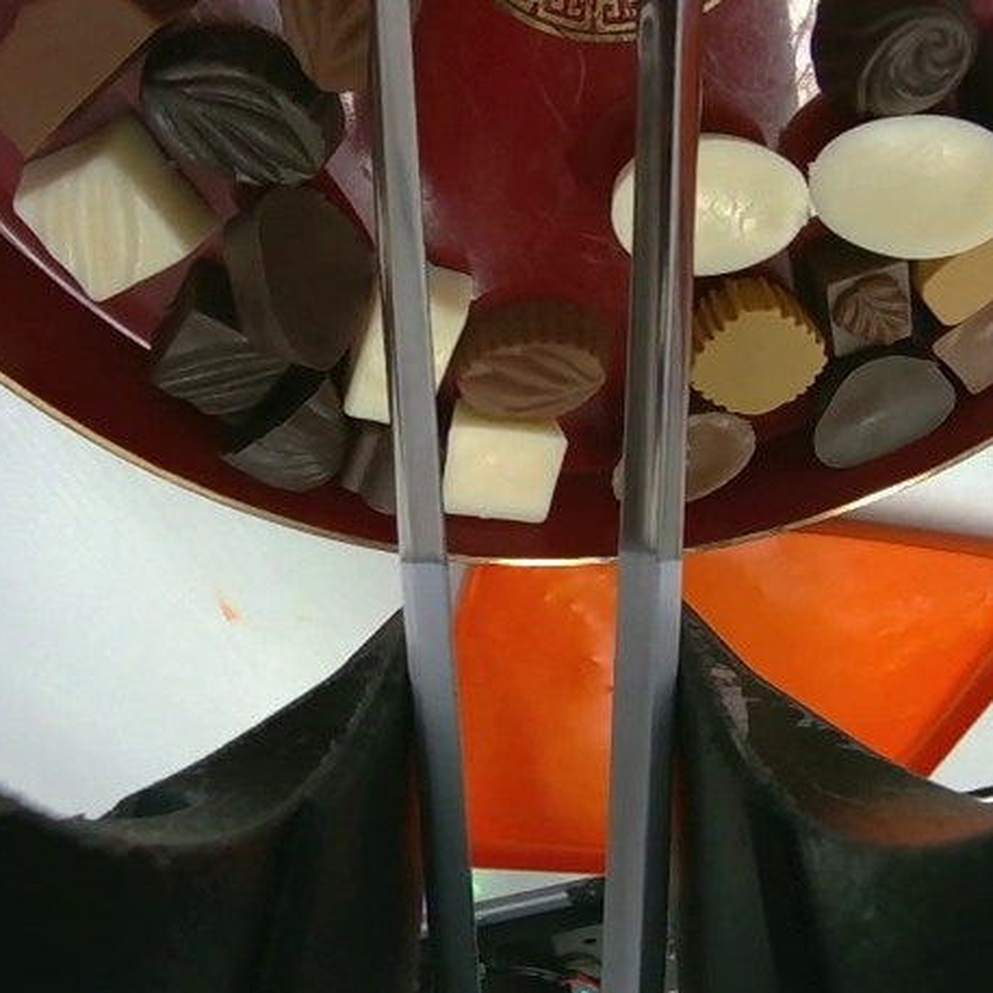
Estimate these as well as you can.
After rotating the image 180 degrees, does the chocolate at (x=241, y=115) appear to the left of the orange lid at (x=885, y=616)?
no
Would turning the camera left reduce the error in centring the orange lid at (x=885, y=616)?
no
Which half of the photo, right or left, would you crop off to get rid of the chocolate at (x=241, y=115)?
left
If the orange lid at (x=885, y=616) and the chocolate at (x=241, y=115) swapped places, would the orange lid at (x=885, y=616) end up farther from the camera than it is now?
no
